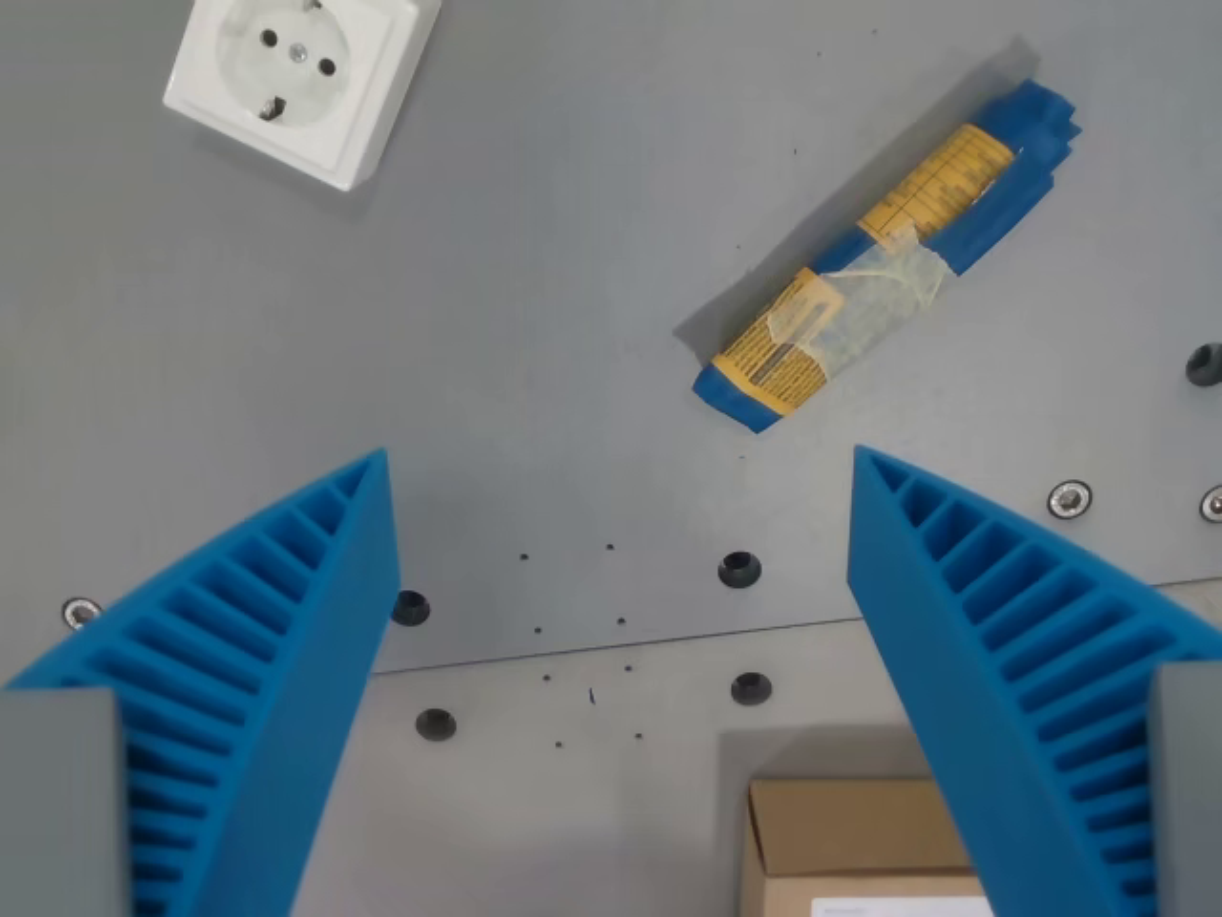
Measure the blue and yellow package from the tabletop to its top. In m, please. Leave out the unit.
0.066
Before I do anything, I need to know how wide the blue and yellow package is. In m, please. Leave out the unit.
0.035
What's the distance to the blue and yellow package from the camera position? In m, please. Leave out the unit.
0.350
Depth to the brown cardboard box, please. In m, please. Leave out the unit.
0.494
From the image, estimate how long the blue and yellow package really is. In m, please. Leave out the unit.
0.147
